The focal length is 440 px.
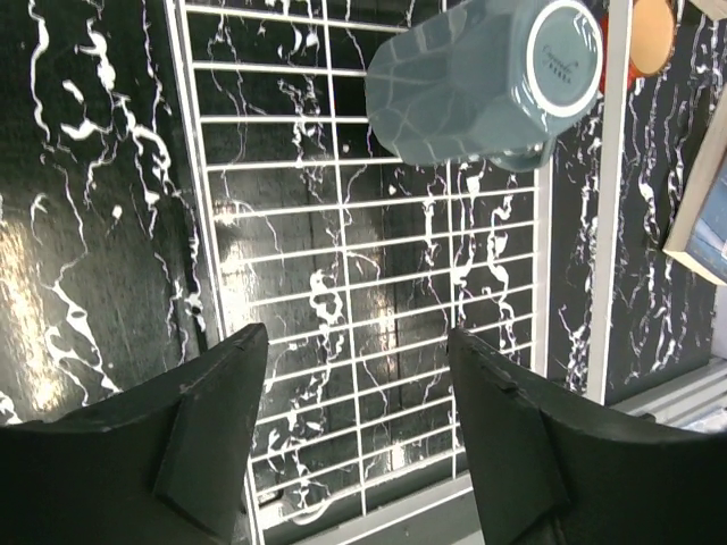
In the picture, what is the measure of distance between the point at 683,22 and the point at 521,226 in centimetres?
29.4

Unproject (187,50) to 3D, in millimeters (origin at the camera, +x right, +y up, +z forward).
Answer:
(-89, 113, 219)

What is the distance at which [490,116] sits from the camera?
0.198 meters

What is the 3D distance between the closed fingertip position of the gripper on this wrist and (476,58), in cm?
13.0

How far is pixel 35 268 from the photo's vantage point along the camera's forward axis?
0.249m

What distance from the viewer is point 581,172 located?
43.4 cm

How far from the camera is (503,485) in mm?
95

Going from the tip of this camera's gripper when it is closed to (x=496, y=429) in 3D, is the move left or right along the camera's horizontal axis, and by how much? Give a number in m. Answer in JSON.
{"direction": "right", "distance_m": 0.032}

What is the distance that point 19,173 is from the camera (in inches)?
9.35

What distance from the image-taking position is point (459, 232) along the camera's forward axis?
380 millimetres

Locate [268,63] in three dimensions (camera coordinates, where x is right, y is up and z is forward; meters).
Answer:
(-0.062, 0.138, 0.284)

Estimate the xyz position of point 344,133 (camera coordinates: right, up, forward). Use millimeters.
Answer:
(-15, 103, 317)

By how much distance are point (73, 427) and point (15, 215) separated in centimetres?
24.1

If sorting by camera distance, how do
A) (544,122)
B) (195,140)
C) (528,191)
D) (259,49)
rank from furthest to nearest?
(528,191) → (259,49) → (195,140) → (544,122)

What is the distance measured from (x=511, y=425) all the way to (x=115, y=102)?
0.885 feet

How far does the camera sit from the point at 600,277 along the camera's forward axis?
31.5cm

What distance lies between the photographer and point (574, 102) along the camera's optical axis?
19.8 cm

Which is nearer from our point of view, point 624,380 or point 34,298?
point 34,298

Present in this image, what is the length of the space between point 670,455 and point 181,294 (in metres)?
0.285

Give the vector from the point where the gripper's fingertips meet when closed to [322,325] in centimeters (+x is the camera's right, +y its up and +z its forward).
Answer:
(-3.1, -1.8, 18.8)

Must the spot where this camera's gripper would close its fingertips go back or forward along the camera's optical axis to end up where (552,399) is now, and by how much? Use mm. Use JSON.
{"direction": "back", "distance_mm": 63}

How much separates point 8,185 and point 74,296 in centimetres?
6.9

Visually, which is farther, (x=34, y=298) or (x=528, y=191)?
(x=528, y=191)

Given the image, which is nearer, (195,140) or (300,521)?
(195,140)

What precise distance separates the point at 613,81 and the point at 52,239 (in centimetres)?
35.6

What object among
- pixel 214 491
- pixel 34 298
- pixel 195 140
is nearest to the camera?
pixel 214 491

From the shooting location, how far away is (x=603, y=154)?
0.297 m
